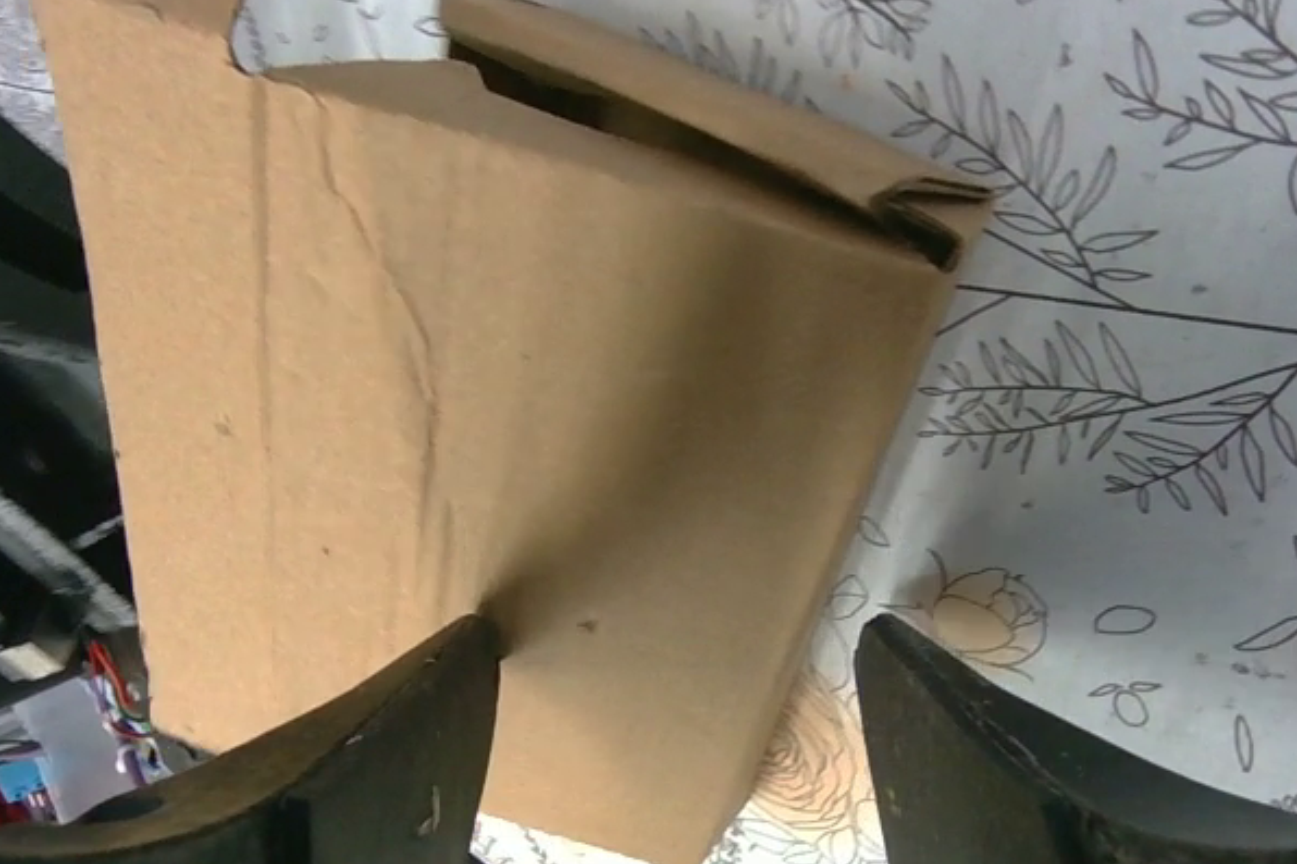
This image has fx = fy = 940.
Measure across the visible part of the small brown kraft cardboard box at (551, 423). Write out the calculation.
Physical size ~ 10.8 cm
Edges: (93, 302), (857, 504)
Size in the image = sqrt((857 - 93)**2 + (504 - 302)**2) = 790 px
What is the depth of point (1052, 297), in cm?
12.2
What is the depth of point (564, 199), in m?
0.108
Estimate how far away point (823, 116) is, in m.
0.133
